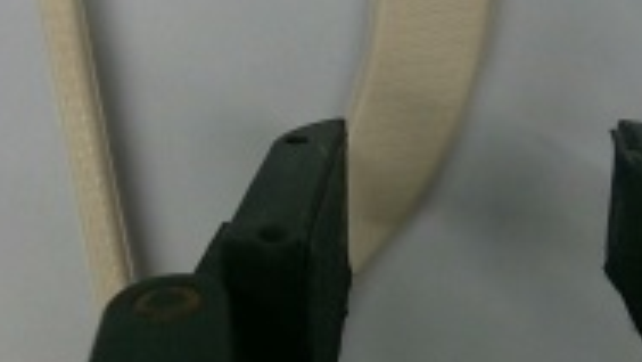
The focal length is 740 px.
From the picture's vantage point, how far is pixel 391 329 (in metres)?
0.13

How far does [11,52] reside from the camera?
12.5 centimetres

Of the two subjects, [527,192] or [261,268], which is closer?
[261,268]

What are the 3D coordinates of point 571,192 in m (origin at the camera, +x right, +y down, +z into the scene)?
(0.042, 0.002, 0.121)

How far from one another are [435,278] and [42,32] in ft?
0.25

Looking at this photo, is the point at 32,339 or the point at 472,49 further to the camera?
the point at 32,339

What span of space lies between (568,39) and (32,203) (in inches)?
3.66

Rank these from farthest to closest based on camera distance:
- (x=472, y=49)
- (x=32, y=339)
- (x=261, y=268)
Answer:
(x=32, y=339) > (x=472, y=49) > (x=261, y=268)

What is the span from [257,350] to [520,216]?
0.07 metres

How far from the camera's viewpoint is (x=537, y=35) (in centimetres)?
11.5

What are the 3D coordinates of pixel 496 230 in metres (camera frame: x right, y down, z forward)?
(0.030, 0.008, 0.124)

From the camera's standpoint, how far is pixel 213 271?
72 millimetres

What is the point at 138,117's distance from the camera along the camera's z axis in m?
0.13

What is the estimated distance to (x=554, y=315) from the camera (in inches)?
4.99

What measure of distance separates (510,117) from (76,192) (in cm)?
7.3

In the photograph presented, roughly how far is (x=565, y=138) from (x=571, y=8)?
21 mm

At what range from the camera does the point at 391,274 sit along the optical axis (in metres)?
0.13

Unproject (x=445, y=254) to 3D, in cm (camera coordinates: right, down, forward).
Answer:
(2.2, 1.2, 12.6)

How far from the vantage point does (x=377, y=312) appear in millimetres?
130

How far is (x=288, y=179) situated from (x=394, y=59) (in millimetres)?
44

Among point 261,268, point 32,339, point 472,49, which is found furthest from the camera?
point 32,339

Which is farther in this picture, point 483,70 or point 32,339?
point 32,339

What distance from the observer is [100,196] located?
5.03 inches
